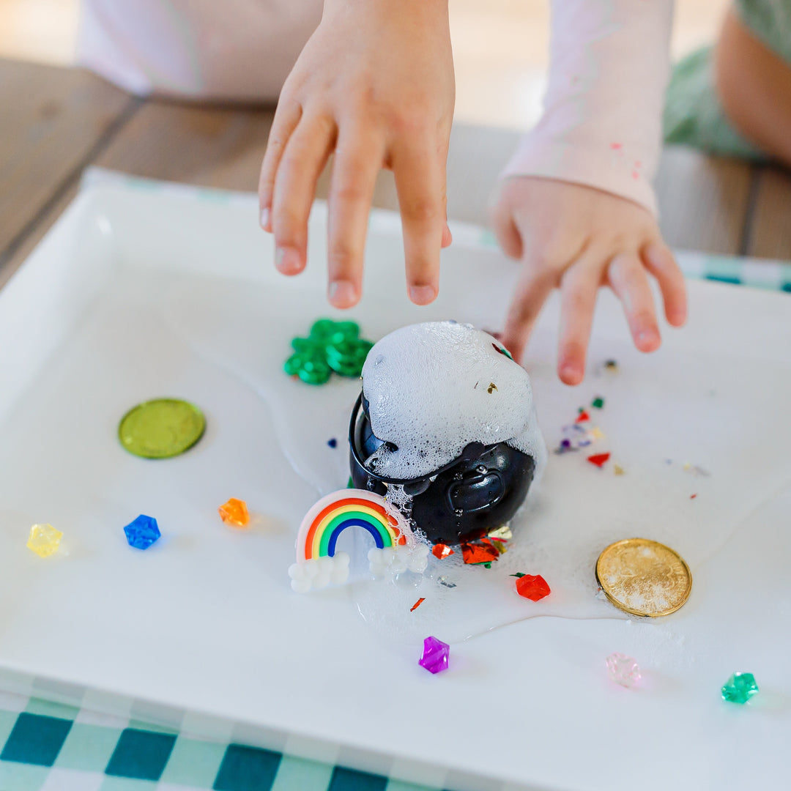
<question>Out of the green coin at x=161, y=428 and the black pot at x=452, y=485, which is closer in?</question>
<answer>the black pot</answer>
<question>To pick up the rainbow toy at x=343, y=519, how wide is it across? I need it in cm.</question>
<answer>around 4 centimeters</answer>
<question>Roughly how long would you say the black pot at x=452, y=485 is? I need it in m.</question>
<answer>around 0.06 meters</answer>
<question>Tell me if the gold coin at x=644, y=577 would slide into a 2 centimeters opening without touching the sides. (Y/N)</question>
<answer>N</answer>
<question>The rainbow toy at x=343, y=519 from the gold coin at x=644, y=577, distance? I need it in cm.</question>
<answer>around 10 centimeters</answer>
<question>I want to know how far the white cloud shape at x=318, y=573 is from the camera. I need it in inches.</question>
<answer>around 16 inches</answer>
